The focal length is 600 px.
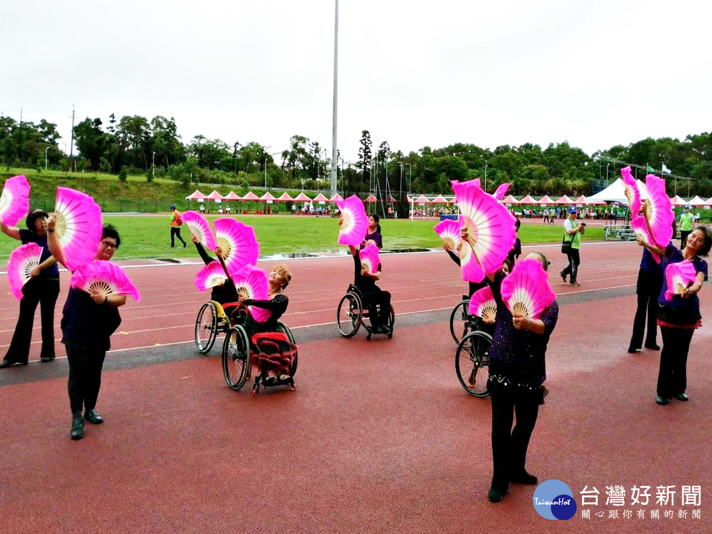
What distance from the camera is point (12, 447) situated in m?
4.93

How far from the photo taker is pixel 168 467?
456 cm

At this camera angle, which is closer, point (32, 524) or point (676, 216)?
point (32, 524)

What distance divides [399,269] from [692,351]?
10.5 metres

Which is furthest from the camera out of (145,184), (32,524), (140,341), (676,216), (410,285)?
(145,184)

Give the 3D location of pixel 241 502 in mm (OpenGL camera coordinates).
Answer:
(-769, -1576, -4035)

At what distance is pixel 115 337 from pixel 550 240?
26.5 metres

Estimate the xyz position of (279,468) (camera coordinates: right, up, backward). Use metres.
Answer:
(-0.58, -1.52, -4.55)

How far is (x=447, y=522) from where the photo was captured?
3801 mm

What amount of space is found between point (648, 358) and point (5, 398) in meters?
7.67

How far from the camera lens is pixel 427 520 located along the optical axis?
3.82 m

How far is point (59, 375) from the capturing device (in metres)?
6.94

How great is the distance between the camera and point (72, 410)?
520 cm

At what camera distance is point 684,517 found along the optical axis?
3908 mm

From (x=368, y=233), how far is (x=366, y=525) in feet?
19.0

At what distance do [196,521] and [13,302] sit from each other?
31.3 ft

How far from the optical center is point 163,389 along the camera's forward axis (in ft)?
21.3

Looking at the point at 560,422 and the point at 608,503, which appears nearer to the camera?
the point at 608,503

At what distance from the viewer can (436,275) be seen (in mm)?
16812

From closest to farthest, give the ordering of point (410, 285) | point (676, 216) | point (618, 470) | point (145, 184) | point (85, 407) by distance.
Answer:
1. point (618, 470)
2. point (85, 407)
3. point (410, 285)
4. point (676, 216)
5. point (145, 184)

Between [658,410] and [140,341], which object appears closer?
[658,410]

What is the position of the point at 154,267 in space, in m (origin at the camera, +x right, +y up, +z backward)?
(-5.85, -0.03, -17.50)

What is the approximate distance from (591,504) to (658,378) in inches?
102
